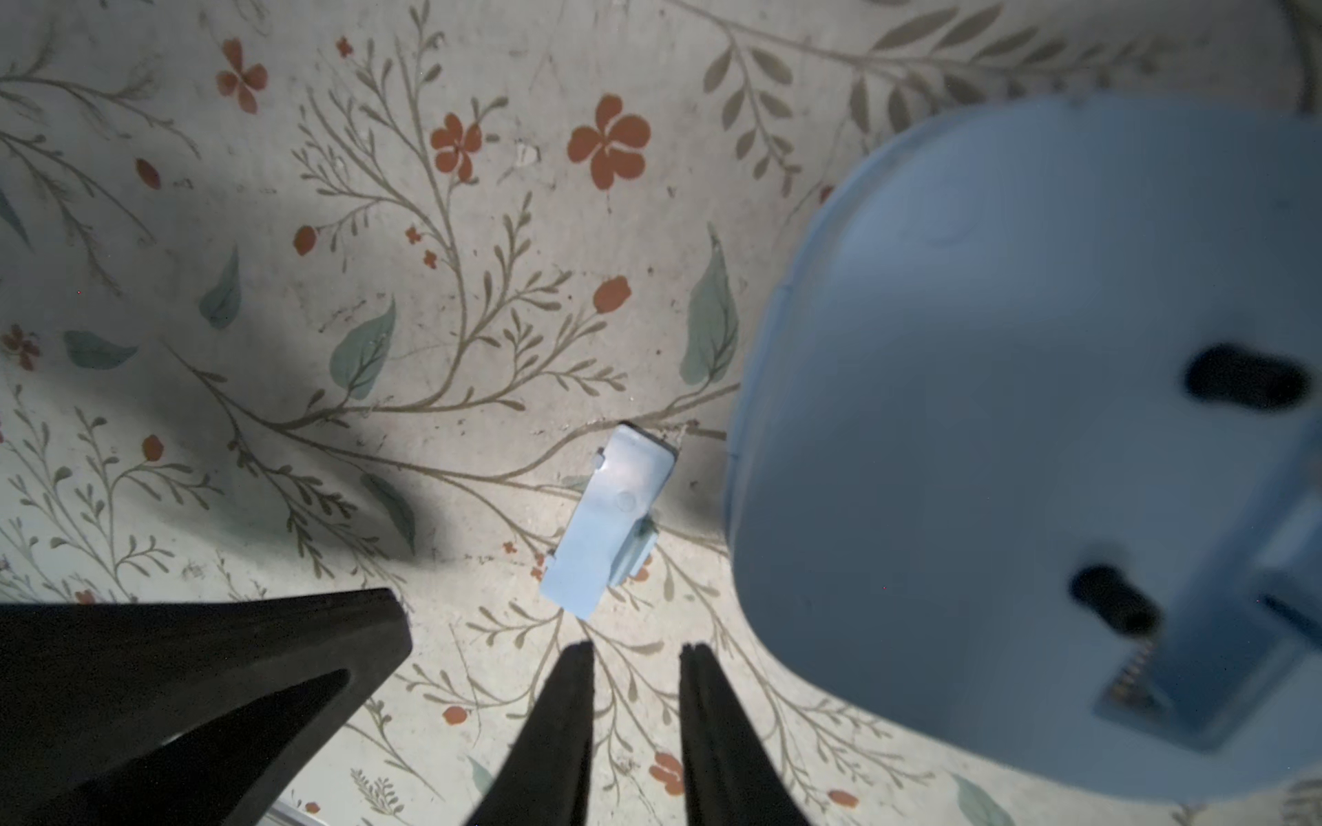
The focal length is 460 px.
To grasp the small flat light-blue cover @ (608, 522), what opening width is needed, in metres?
0.023 m
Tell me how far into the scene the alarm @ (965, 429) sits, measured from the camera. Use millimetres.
65 mm
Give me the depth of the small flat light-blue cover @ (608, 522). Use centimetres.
12.8 cm
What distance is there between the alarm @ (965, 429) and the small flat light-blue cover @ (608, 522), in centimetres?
8.8 cm
